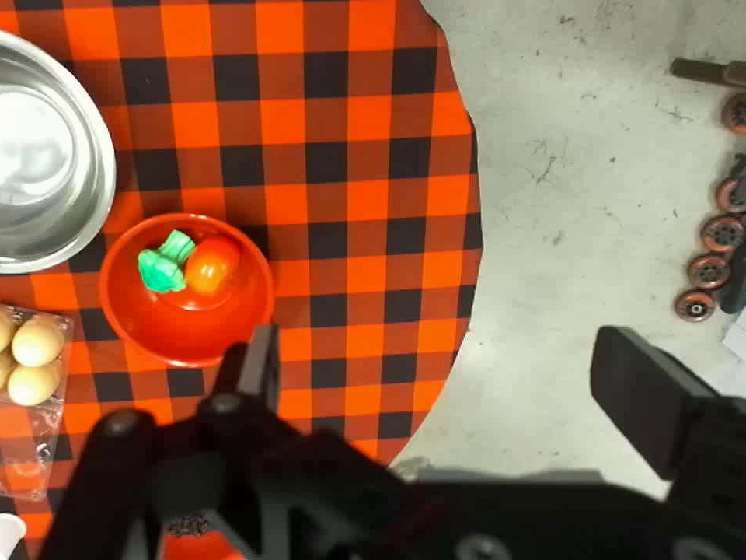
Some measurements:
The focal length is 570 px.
Which way, left or right, should you tell someone standing in front of the camera and facing it to turn so the red bowl at pixel (182, 325) is straight ahead?
[A] right
[B] left
Answer: A
If the photo were rotated 180 degrees, which side would the red bowl at pixel (182, 325) end up on, right or left?
[A] right
[B] left
Answer: A
